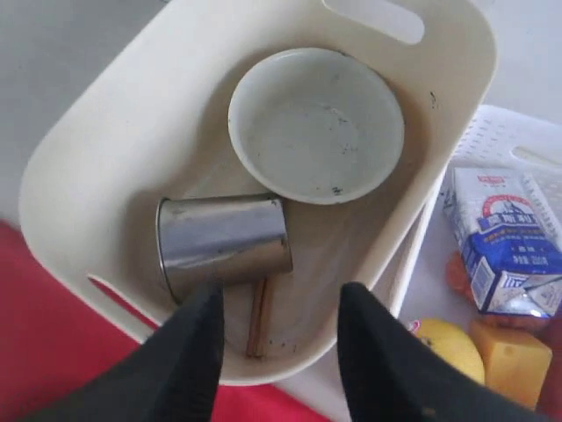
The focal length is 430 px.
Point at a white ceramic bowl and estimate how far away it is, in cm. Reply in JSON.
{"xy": [317, 122], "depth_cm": 36.2}
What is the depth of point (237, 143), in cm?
29.7
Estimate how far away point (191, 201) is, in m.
0.29
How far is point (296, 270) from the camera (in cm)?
32.7
